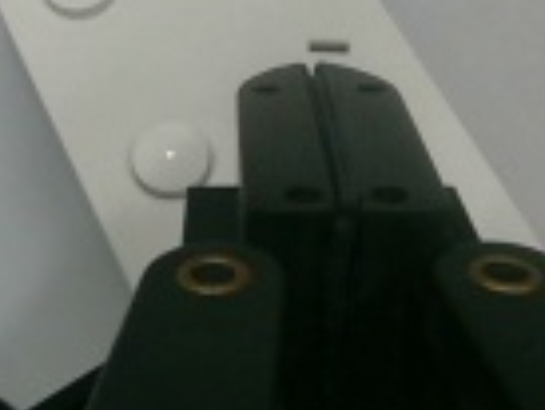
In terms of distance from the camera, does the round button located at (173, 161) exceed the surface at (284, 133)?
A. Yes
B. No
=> A
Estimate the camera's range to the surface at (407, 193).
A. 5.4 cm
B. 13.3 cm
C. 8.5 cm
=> C
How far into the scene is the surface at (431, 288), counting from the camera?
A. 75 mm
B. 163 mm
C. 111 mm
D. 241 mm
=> A
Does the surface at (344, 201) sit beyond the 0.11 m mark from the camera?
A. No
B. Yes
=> A
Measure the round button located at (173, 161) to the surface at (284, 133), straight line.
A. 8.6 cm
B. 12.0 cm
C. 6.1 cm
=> C
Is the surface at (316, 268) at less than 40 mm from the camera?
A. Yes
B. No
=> B
